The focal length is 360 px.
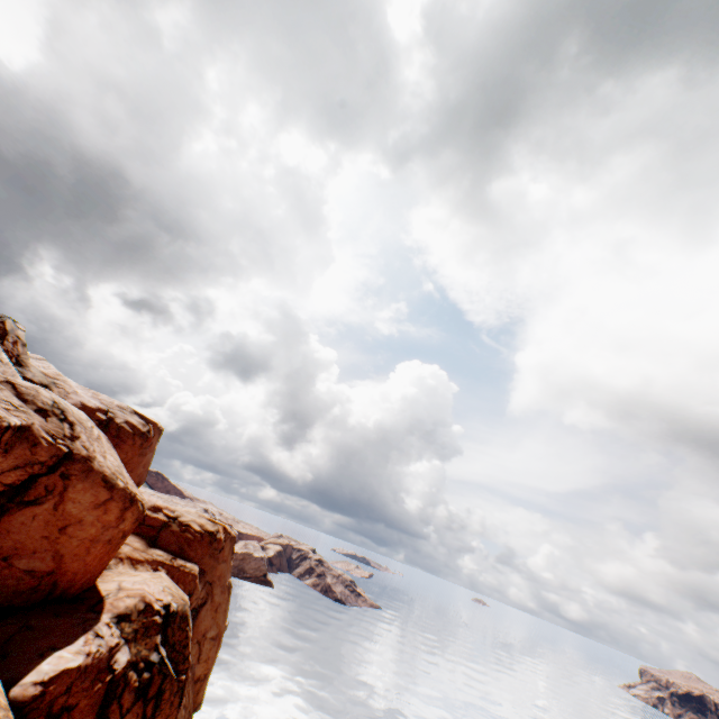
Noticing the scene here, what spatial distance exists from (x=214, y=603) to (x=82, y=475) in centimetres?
3001

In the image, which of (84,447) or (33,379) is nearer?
(84,447)

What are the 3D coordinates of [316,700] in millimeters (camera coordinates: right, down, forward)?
(-6704, 52846, 55719)

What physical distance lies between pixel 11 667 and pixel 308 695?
52.8 m

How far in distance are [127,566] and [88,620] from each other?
48.6ft

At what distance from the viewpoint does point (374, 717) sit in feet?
187

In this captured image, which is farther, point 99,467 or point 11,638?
point 99,467

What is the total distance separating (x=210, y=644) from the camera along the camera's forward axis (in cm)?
4416

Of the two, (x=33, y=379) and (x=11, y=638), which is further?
(x=33, y=379)

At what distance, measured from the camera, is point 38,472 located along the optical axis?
2388 centimetres

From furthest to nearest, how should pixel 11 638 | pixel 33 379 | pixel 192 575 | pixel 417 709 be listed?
pixel 417 709 > pixel 192 575 > pixel 33 379 > pixel 11 638

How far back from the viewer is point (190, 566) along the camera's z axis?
137 feet

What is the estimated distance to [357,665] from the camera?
75.4 m

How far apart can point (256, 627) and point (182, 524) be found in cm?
4701

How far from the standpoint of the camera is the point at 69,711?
19344 mm

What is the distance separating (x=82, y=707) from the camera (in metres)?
20.0

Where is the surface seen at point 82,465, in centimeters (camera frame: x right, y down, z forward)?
(-2034, 780, 2641)

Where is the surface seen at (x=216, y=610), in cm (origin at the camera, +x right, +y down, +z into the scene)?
(-1835, 3217, 4606)

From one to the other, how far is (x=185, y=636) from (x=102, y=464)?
15388mm

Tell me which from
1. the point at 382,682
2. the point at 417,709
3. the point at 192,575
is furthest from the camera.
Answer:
the point at 382,682

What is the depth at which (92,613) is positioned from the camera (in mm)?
24391

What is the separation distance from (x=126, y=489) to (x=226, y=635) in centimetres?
5575

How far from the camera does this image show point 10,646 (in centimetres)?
2073
